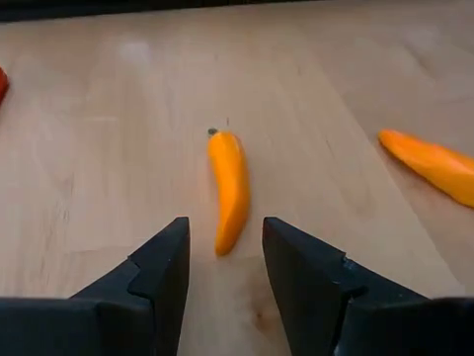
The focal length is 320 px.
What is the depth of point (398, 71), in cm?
18.7
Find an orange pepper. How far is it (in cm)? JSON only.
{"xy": [467, 178], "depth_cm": 12.6}
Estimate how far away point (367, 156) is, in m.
0.15
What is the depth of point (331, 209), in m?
0.13
